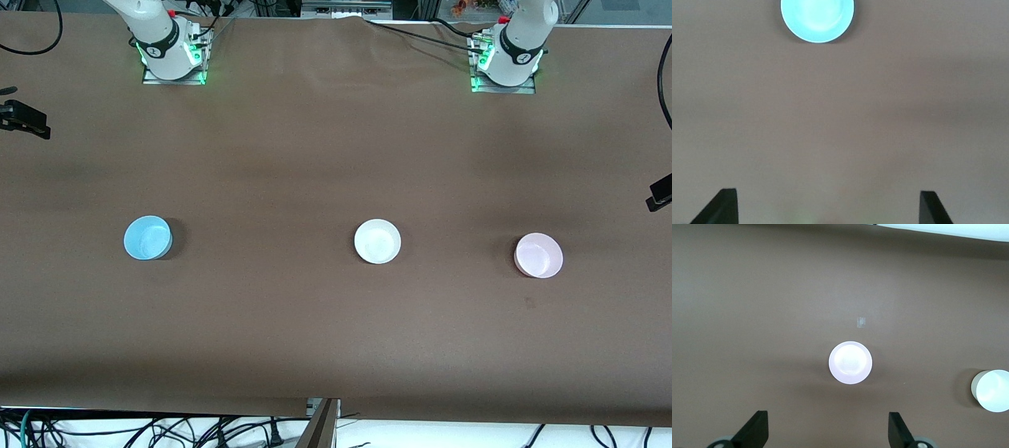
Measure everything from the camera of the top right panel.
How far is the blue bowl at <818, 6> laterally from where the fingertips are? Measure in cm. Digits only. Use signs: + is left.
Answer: 4.5
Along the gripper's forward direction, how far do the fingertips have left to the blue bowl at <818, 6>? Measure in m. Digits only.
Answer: 0.411
